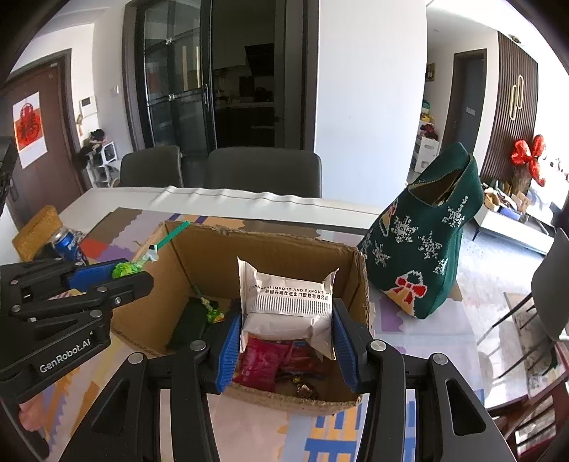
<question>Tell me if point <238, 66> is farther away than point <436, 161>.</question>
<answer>yes</answer>
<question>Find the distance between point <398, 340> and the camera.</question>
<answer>27.4cm</answer>
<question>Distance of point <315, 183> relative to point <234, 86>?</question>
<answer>346.6cm</answer>
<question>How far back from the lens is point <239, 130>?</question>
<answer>304.3cm</answer>
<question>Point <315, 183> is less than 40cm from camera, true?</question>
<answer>no</answer>
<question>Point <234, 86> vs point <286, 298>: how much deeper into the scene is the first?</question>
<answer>275.0cm</answer>
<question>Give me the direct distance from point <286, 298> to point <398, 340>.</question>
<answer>26.5cm</answer>
